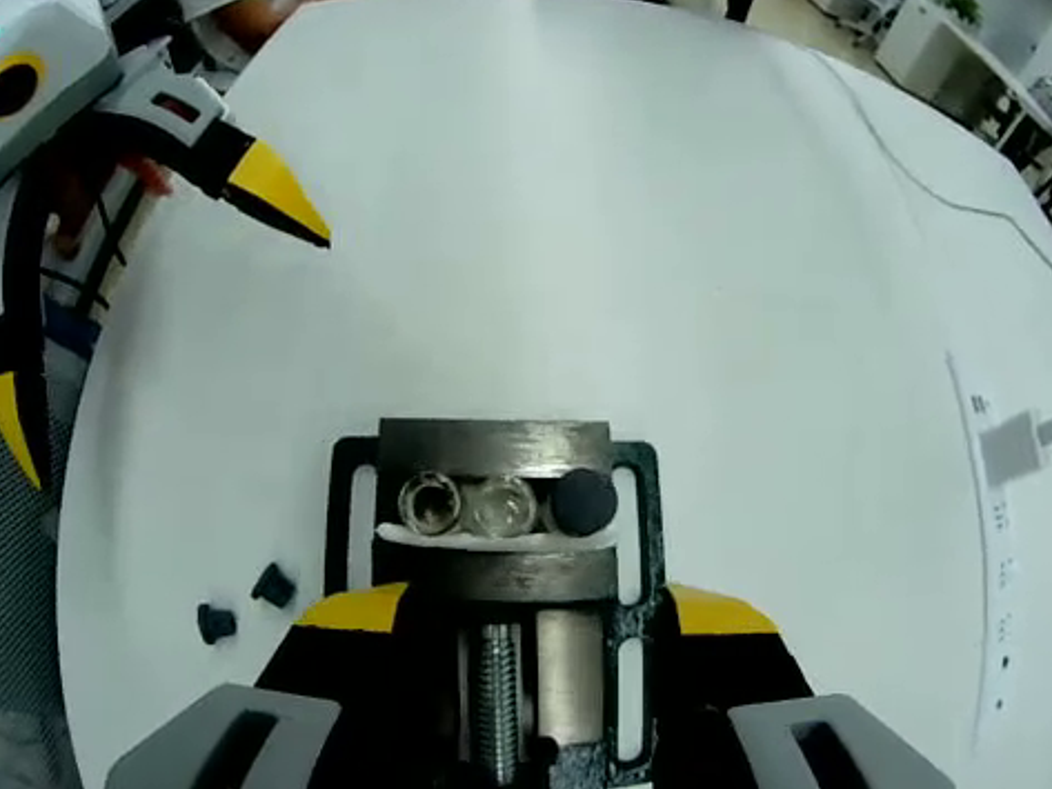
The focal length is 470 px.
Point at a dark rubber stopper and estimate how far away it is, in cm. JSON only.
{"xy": [581, 505], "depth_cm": 12.6}
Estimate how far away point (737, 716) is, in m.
0.05
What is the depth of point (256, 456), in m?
0.18
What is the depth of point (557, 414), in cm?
20.5
